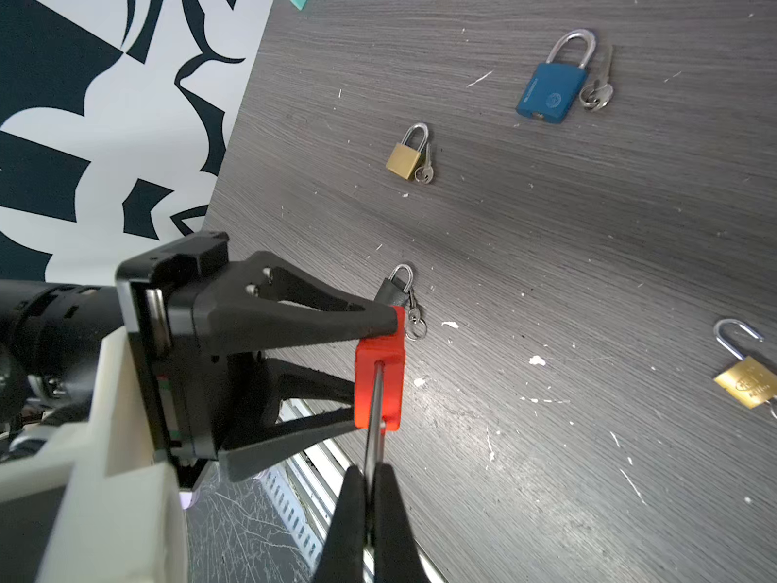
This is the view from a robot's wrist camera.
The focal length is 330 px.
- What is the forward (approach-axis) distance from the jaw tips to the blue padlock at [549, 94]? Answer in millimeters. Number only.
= 227
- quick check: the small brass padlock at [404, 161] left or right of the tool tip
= right
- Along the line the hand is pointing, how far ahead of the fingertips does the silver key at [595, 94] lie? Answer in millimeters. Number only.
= 215
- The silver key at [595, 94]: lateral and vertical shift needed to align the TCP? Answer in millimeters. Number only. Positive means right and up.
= [171, 103]
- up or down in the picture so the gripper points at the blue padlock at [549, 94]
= up
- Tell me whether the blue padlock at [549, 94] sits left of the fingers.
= no
